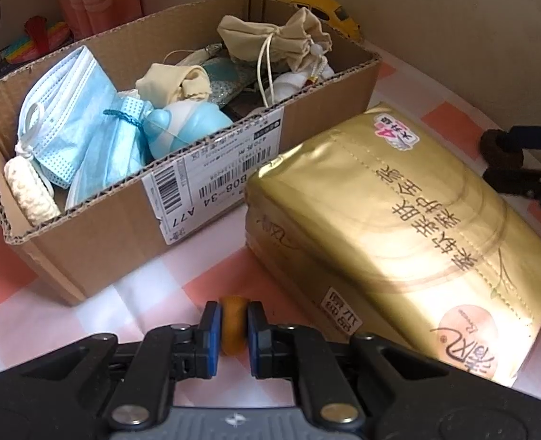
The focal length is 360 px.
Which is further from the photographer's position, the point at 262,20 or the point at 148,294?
the point at 262,20

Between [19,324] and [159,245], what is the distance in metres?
0.094

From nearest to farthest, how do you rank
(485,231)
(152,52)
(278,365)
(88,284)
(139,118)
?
1. (278,365)
2. (485,231)
3. (88,284)
4. (139,118)
5. (152,52)

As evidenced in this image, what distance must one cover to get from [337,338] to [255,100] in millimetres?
173

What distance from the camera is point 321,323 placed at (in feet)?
0.516

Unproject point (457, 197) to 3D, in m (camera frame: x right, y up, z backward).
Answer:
(0.083, 0.010, -0.141)

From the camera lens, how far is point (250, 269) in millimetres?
183

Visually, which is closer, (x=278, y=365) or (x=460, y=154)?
(x=278, y=365)

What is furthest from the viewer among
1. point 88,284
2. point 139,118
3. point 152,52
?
point 152,52

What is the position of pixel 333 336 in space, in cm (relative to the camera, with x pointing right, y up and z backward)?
(2.9, -5.3, -15.3)

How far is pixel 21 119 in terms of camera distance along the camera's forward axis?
0.159 m

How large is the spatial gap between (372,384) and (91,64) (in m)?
0.229

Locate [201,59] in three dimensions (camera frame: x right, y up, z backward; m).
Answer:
(-0.051, 0.123, -0.249)

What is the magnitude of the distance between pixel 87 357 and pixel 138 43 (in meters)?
0.218

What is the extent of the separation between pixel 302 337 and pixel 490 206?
110 millimetres

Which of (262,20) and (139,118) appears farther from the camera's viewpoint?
(262,20)

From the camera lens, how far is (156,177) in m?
0.135

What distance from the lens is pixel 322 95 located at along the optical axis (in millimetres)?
178

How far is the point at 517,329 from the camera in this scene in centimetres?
10.8

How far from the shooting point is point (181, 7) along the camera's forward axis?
0.718ft

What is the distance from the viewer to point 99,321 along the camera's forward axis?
0.160 metres

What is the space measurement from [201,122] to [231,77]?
81 millimetres

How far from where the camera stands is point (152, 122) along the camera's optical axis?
6.75 inches
